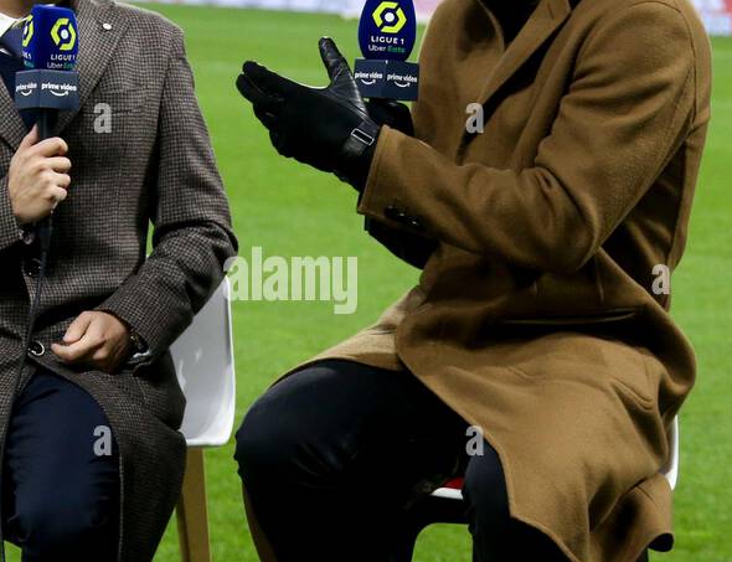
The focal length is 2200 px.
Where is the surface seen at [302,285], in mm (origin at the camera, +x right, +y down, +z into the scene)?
(-297, 23, 10210)

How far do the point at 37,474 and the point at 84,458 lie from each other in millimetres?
82

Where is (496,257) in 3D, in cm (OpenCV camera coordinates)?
(21, -4, 353)

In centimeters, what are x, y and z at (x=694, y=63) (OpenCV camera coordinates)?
(53, -35, 358)

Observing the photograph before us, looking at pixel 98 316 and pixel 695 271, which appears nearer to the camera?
pixel 98 316

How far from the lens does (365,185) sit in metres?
3.54

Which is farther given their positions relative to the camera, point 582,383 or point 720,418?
point 720,418

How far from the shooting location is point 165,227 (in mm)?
3920

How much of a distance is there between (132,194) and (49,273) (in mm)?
209

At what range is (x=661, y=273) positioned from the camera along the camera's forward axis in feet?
12.1

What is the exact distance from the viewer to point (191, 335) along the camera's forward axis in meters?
3.95

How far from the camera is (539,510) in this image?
3253 mm

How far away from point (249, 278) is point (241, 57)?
10.5 meters

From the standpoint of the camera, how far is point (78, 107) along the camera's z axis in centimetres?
375

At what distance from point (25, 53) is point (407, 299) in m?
0.81

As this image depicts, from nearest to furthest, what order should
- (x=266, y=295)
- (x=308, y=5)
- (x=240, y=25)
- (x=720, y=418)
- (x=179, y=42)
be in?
1. (x=179, y=42)
2. (x=720, y=418)
3. (x=266, y=295)
4. (x=240, y=25)
5. (x=308, y=5)

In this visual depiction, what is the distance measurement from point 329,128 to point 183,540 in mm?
842

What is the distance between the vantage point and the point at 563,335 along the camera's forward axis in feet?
11.8

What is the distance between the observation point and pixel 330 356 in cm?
370

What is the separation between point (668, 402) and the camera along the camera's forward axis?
3.60m

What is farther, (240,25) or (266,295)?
(240,25)

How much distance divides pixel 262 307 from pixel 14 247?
5.84 metres

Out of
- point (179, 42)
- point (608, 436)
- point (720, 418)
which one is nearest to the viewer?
point (608, 436)
